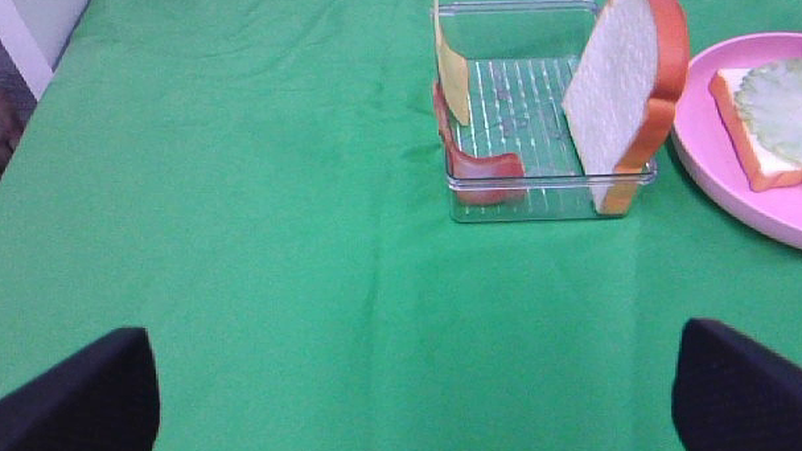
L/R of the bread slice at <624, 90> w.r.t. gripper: Right.
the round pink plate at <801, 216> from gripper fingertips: 0.413m.
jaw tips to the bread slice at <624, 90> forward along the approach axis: 0.299m.
